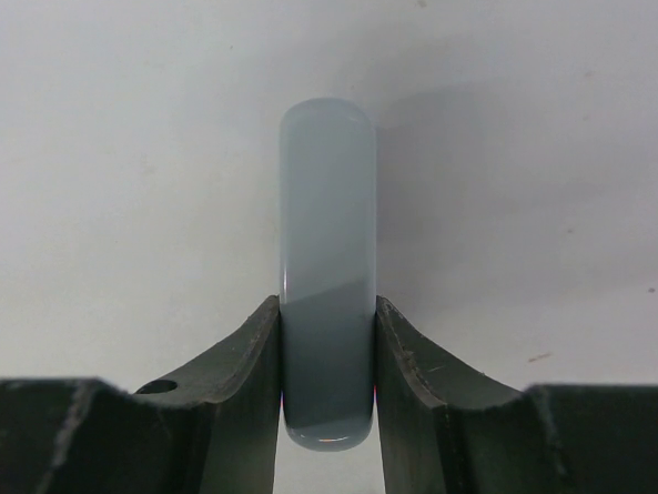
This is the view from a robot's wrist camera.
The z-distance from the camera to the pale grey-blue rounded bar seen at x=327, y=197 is 12.4 centimeters.
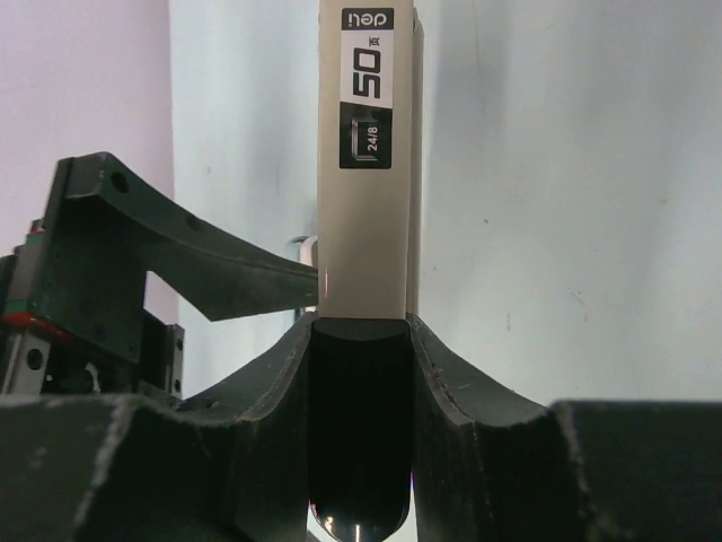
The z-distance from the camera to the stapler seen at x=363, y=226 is 11.8 centimeters.
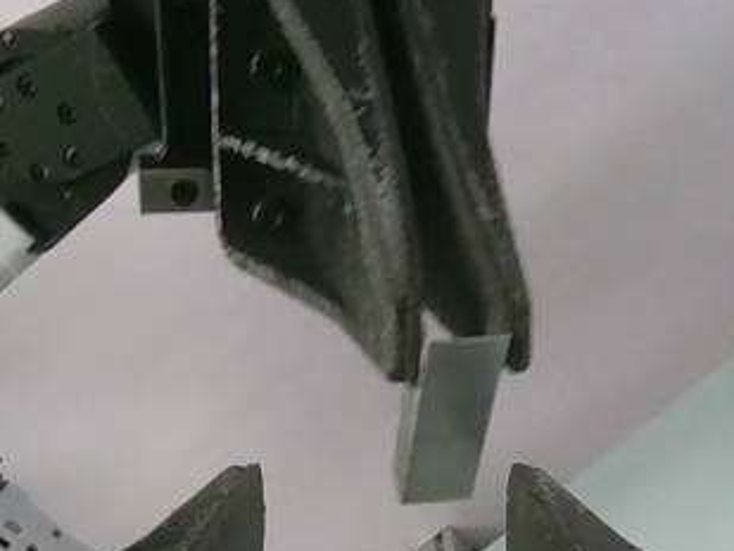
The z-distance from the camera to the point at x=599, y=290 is 71.3 centimeters.
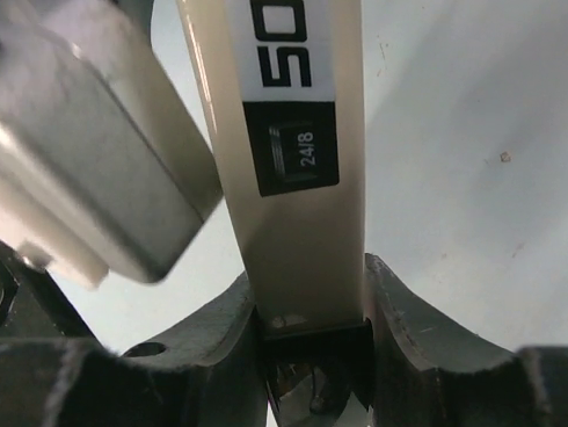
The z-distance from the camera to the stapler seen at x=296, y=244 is 9.4 centimeters.
